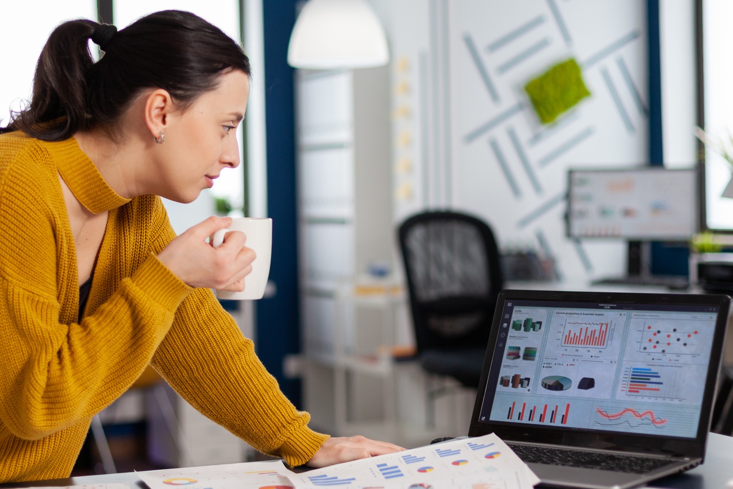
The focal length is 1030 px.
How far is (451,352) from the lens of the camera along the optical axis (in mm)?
3968

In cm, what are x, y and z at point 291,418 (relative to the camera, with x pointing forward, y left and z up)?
(141, 10, -24)

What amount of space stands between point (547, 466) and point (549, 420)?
0.42ft

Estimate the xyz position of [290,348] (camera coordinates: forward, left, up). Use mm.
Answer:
(5432, 403, -548)

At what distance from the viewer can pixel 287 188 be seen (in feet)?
17.6

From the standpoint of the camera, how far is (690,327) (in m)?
1.30

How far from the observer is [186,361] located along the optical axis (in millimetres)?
1448

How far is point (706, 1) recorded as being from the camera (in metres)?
4.96

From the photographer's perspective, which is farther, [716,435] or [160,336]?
[716,435]

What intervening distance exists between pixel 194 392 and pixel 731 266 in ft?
8.89

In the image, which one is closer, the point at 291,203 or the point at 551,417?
the point at 551,417

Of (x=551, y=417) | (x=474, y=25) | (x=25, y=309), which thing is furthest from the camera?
(x=474, y=25)

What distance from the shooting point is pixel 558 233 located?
4856mm

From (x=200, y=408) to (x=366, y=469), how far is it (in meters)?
0.34

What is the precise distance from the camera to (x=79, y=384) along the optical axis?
1151 millimetres

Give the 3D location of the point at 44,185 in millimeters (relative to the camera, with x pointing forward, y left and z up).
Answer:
(1240, 393, 72)

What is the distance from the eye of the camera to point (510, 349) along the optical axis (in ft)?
4.64

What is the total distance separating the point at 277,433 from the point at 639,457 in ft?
1.55

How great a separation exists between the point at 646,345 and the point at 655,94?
393 cm

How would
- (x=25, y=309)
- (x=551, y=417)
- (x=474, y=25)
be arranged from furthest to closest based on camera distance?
(x=474, y=25), (x=551, y=417), (x=25, y=309)

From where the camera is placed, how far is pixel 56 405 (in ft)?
3.75

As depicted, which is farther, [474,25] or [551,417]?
[474,25]

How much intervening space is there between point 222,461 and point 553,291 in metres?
3.28
